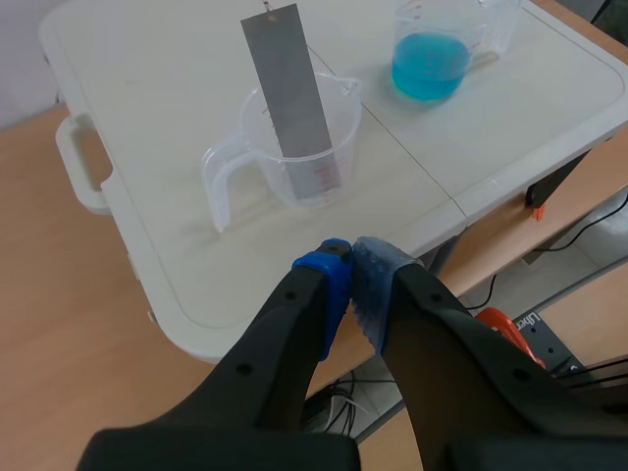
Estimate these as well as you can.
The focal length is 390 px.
Operator: Relative to the point at <336, 148>, how far back does the point at <524, 183> sit? (Unit: inches) Use a full sentence.
Robot: The additional distance from the camera to the point at <524, 183>, beyond the point at <336, 148>, is 3.2 in.
Operator: Does the camera see the point at <214, 72> from a shorter distance than the plate at <289, 82>? Return a boolean.
Robot: false
Operator: Now find how far the point at <103, 17> is from the point at <549, 346>. (Unit: inches) Use a full sentence.
Robot: The point at <549, 346> and the point at <103, 17> are 27.7 in apart.
